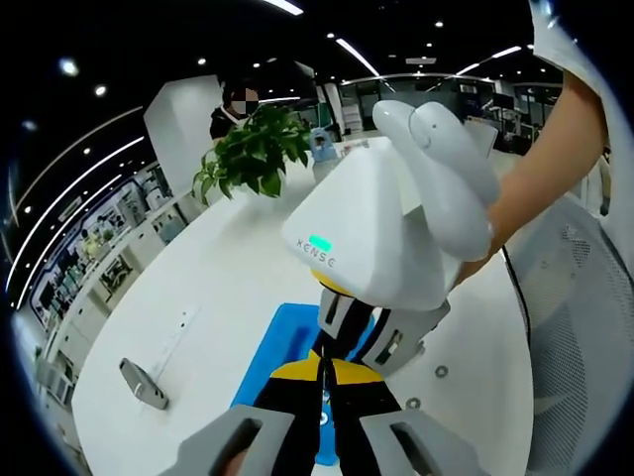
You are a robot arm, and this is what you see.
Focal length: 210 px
- Estimate the distance between the camera and the thin tweezers at (322, 370). I need it in cm.
= 9.8
- Which has more distance from the camera: pixel (391, 182) or pixel (356, 131)?
= pixel (356, 131)
- Can you tell how far pixel (347, 108) is from the camera? I need it in cm.
= 453.5
- Is pixel (264, 354) further back in the scene than pixel (336, 133)? Yes or no?
= No
- Camera-to-pixel (423, 222) range? I need it in cm.
= 6.2
- So is pixel (418, 278) further from the camera than 8.8 centimetres, would you say? Yes or no?
= No
